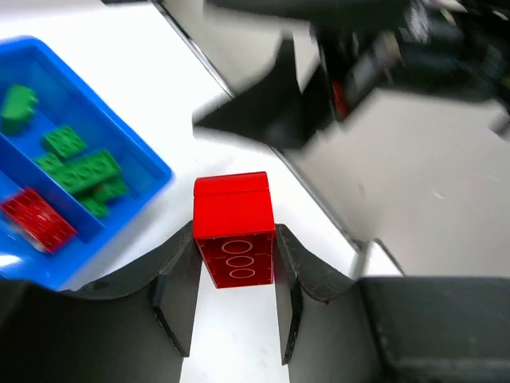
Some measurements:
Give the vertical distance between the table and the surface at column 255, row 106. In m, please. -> It's 0.240 meters up.
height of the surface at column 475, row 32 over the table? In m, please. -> It's 0.360 meters up.
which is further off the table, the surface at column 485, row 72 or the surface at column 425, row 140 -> It's the surface at column 485, row 72.
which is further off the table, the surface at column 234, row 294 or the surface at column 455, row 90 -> The surface at column 455, row 90 is higher.
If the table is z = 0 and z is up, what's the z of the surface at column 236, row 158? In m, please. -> It's 0.000 meters up.
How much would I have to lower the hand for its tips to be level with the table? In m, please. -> The tips are 0.248 meters up.
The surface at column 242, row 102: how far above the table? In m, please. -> Its height is 0.237 meters.
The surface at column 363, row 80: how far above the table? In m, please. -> It's 0.309 meters up.
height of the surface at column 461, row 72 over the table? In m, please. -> It's 0.344 meters up.
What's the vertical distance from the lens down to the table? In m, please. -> It's 0.357 meters up.
